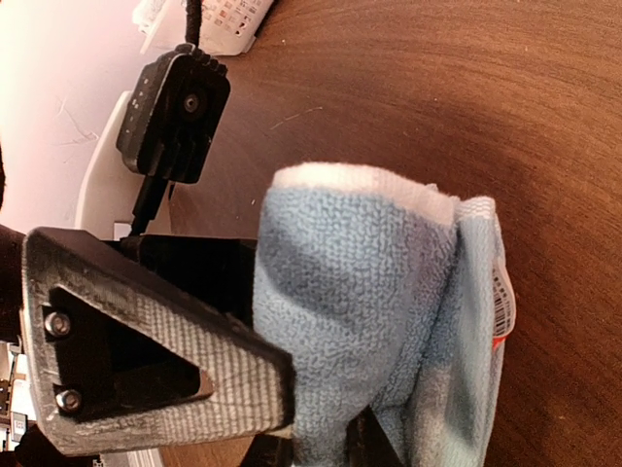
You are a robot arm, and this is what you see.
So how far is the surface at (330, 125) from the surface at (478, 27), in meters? 0.092 meters
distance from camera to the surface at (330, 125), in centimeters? 17.2 centimeters
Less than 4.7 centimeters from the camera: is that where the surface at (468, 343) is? No
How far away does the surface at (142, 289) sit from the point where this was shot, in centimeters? 6.0 centimeters
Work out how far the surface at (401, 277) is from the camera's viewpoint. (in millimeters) 67 millimeters
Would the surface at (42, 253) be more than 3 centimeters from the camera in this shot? Yes
